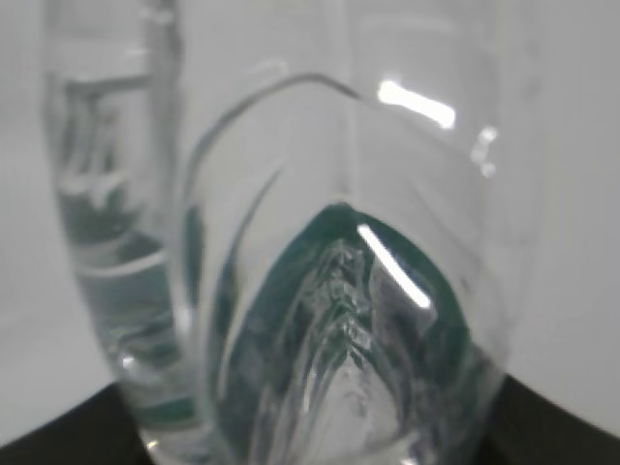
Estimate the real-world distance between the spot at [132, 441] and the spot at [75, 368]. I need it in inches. 10.3 inches.
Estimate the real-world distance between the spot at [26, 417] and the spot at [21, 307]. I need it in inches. 2.4 inches.
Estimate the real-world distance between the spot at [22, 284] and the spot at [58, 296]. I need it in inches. 1.1 inches.
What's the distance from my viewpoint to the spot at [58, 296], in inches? 10.7 inches.
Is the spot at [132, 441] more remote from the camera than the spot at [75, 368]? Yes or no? No.
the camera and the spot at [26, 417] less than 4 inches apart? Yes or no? No.
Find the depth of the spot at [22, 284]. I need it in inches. 9.7 inches.
